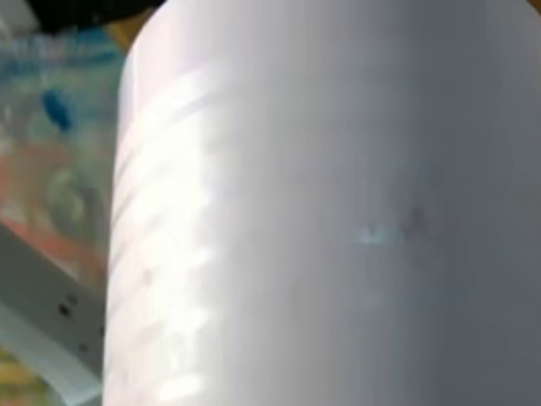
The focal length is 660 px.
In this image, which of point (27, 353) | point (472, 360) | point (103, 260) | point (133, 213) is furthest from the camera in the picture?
point (103, 260)

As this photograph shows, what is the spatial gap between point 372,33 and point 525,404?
0.156 ft

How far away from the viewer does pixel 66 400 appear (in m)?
0.457

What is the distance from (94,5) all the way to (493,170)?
0.208 m

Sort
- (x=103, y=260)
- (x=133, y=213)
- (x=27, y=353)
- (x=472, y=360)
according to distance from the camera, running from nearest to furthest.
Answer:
(x=472, y=360) < (x=133, y=213) < (x=27, y=353) < (x=103, y=260)

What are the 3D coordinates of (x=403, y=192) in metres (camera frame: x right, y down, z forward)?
(0.015, -0.001, 0.075)

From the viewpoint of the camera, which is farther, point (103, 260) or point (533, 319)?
point (103, 260)

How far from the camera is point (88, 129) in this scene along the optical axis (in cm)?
101.7

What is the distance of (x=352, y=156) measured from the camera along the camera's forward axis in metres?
0.076

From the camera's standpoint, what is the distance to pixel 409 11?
3.28 inches

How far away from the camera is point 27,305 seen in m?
0.426

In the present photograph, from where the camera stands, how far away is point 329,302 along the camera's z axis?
71 millimetres

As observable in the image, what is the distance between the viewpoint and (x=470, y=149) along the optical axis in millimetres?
79

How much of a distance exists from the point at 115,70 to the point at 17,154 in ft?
0.683

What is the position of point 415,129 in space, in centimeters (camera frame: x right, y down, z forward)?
(1.7, -0.9, 7.8)

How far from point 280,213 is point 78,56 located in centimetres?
94.8

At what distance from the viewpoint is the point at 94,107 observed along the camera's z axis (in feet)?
3.284

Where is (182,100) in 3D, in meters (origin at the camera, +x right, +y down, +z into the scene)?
(-0.011, -0.013, 0.088)

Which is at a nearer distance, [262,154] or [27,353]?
[262,154]

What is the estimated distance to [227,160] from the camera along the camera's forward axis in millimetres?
81

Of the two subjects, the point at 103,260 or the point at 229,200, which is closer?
the point at 229,200

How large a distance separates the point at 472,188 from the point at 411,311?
17mm
